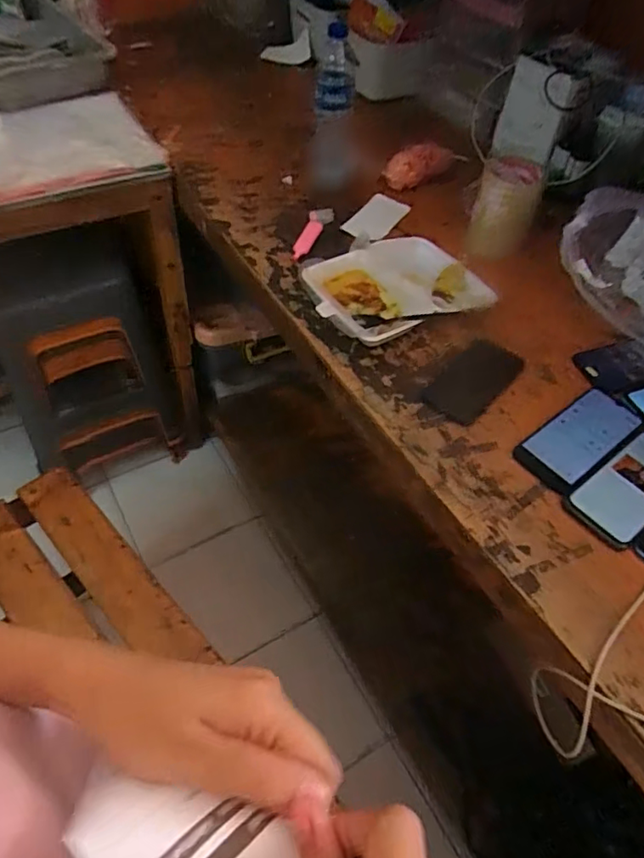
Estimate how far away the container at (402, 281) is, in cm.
82.4
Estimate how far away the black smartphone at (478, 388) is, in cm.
74.6
